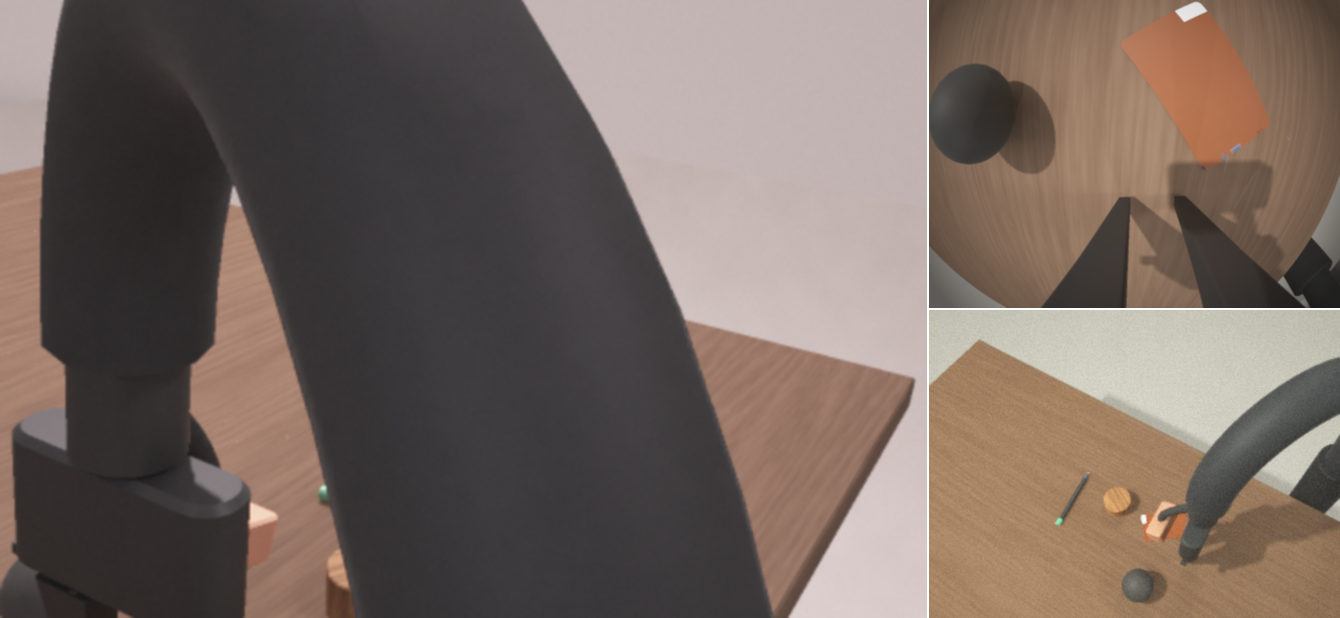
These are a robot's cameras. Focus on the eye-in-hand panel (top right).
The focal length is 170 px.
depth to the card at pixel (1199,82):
8.2 cm
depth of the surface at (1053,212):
11.4 cm
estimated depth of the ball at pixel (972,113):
5.0 cm
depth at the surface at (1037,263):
13.8 cm
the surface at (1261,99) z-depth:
8.2 cm
